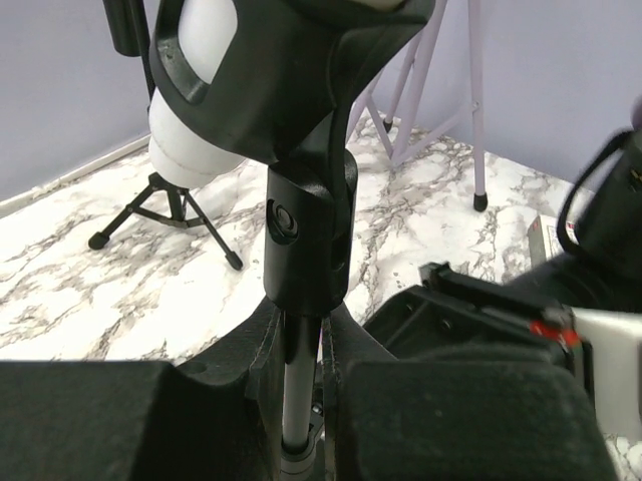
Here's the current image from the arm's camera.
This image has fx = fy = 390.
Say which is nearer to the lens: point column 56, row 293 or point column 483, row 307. point column 483, row 307
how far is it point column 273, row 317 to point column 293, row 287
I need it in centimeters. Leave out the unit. 1.5
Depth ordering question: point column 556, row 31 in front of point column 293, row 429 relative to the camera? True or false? false
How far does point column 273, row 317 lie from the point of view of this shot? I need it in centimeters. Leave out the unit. 10.9
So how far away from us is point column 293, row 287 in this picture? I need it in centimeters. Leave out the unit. 9.9
